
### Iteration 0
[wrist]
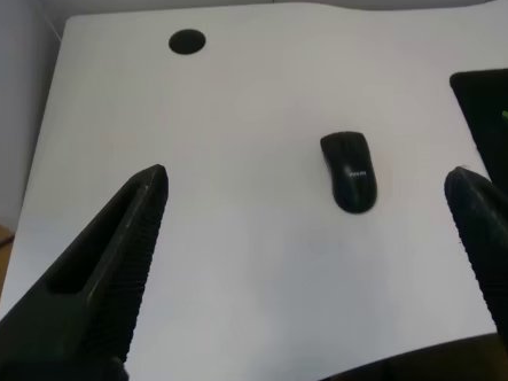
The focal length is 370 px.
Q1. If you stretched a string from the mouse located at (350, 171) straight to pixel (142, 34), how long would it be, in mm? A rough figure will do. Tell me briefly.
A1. My estimate is 411 mm.

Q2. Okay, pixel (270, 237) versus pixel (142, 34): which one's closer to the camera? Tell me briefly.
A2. Pixel (270, 237), I think.

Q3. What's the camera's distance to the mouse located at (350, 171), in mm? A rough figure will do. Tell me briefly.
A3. Close to 437 mm.


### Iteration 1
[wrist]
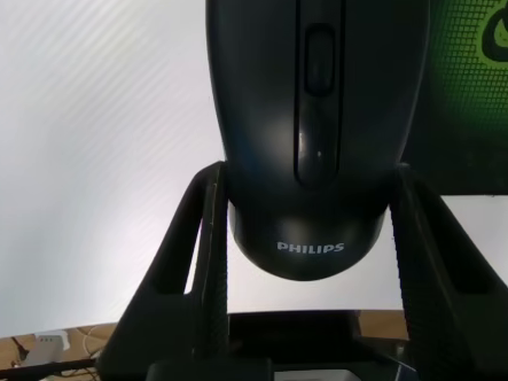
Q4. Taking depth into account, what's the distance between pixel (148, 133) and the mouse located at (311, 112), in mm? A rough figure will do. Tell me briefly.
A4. The distance is about 173 mm.


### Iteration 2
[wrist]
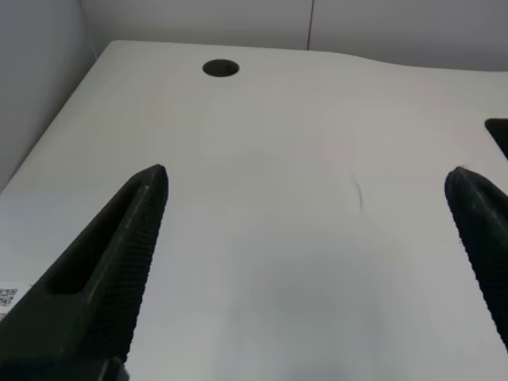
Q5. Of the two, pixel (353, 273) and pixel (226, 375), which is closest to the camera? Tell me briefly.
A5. Pixel (226, 375), by the look of it.

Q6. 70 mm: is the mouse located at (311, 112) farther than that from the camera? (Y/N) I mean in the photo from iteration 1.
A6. Y

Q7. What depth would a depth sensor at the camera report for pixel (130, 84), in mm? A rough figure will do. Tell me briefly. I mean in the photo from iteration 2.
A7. Close to 562 mm.

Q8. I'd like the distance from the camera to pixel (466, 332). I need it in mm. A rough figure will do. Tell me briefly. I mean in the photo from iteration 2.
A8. The depth is 300 mm.

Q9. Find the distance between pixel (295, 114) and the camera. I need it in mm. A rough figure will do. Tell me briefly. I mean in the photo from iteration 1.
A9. Approximately 93 mm.

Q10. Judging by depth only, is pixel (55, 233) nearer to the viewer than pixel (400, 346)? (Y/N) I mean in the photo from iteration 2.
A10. N

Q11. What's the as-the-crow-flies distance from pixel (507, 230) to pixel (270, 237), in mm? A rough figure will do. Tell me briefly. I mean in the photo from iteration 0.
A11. ~357 mm

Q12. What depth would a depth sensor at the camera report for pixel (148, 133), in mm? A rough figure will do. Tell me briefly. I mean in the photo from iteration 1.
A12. It's about 244 mm away.

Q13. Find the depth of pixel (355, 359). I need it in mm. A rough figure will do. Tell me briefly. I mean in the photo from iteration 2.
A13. 284 mm from the camera.

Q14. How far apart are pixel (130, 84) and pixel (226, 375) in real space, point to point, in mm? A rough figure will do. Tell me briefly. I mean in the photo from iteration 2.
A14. It's about 443 mm.

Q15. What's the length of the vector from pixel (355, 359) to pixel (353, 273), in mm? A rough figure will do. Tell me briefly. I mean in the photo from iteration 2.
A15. Looks like 79 mm.

